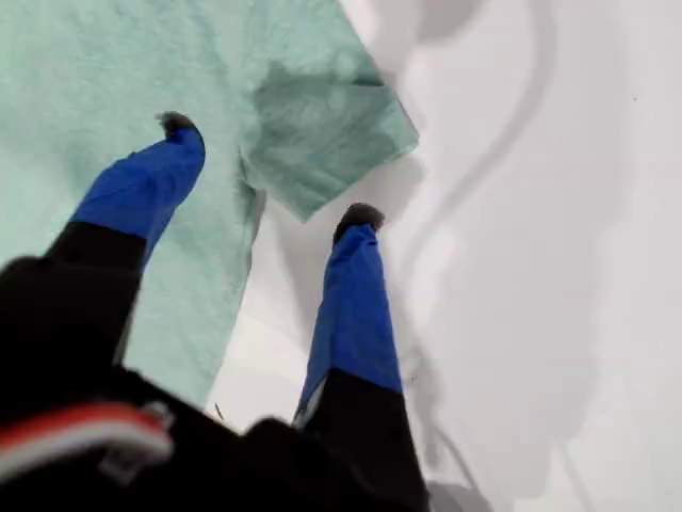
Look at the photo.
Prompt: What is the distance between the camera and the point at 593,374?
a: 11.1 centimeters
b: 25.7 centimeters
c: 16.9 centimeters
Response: b

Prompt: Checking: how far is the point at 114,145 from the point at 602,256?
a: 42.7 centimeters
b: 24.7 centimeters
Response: b

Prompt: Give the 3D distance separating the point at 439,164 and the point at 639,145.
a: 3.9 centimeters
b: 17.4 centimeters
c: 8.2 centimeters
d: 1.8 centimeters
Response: c

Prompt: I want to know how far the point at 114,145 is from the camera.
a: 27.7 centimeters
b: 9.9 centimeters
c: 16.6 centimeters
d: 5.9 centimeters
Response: a

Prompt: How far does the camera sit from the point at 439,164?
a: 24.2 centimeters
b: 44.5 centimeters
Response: a

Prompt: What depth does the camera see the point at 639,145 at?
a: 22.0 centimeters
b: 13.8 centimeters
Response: a

